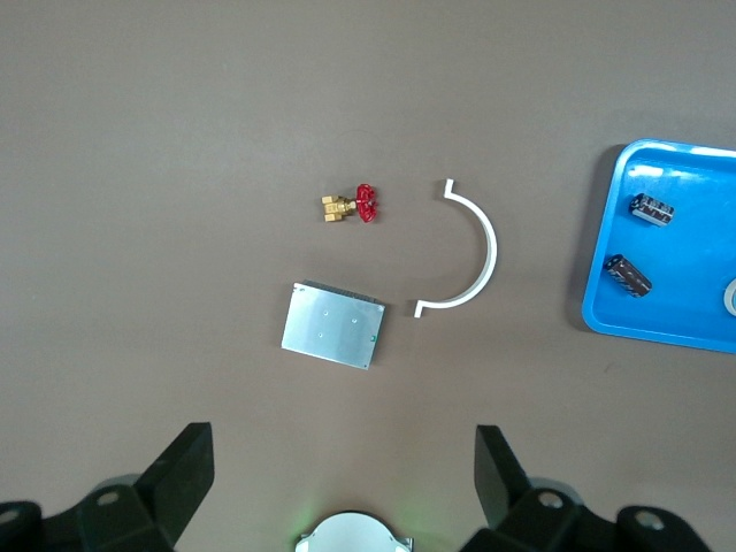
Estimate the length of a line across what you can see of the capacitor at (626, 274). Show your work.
True size ≈ 6.7 cm
Edge pixels: (610, 258), (645, 293)
Size in pixels = √((645 - 610)² + (293 - 258)²) = 49 px
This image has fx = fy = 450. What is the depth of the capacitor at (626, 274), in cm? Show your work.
Depth = focal length × true size / size in pixels = 450 × 6.7 / 49 = 61.5 cm
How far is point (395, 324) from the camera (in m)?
0.662
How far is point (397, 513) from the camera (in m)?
0.719
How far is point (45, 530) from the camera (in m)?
0.100
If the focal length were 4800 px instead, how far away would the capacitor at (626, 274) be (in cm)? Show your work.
Depth = focal length × true size / size in pixels = 4800 × 6.7 / 49 = 656.3 cm
